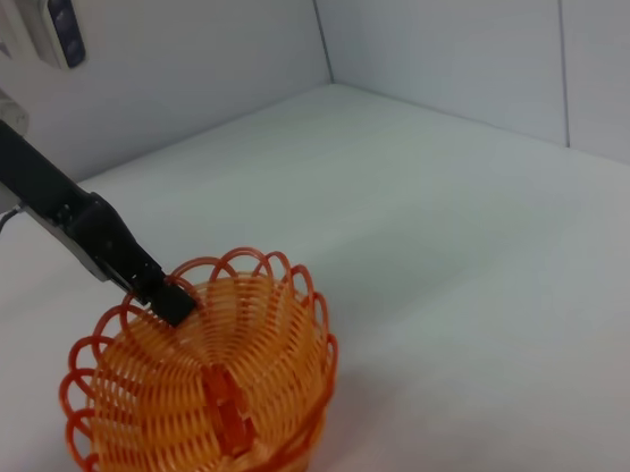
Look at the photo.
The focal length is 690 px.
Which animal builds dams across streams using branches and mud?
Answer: The beaver
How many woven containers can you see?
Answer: Just one
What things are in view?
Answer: A woven basket with a reddish-orange object inside, a black gripper finger, a pale table and walls
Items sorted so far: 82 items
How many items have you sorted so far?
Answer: 82 items
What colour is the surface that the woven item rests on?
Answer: The surface is white.
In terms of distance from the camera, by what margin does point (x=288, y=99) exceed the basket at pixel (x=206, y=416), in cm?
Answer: About 51 cm.
